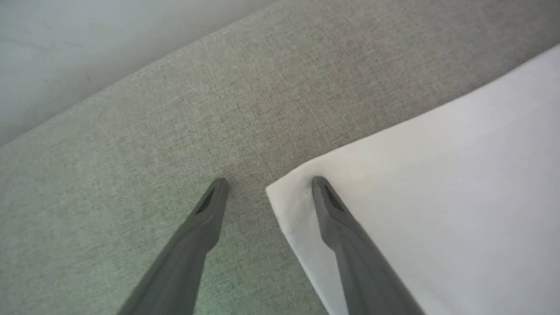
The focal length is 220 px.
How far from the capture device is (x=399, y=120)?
10.7 cm

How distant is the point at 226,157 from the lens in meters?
0.112

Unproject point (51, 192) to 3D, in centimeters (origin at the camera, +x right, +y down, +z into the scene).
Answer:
(-12.2, 2.1, 11.2)

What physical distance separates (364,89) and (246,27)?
2.94 inches

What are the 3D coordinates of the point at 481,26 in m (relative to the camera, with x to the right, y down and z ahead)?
(0.114, -0.070, 0.114)

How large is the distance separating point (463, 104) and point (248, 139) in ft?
0.355

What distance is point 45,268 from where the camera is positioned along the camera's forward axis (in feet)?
0.345

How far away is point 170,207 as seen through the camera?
109mm

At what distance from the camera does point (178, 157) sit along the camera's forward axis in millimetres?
113

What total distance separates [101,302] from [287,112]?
13.3cm

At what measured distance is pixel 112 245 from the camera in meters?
0.107

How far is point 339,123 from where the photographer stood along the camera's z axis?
0.366 ft

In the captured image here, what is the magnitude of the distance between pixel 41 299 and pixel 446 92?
236 millimetres

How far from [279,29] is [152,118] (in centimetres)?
8.5

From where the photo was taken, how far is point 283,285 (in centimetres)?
10.0

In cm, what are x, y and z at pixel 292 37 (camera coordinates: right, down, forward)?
(0.8, -6.3, 11.8)

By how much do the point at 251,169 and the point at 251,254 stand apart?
0.041 metres

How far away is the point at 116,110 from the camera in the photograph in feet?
0.385
